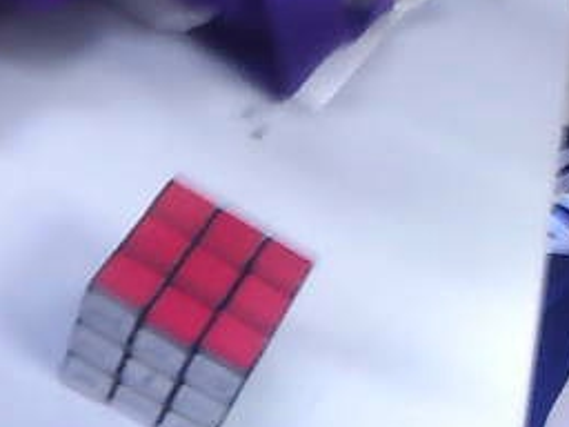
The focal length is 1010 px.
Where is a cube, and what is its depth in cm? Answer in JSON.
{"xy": [187, 314], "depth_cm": 31.9}
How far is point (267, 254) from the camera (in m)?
0.340
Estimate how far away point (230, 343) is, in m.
0.319
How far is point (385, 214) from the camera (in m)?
0.455
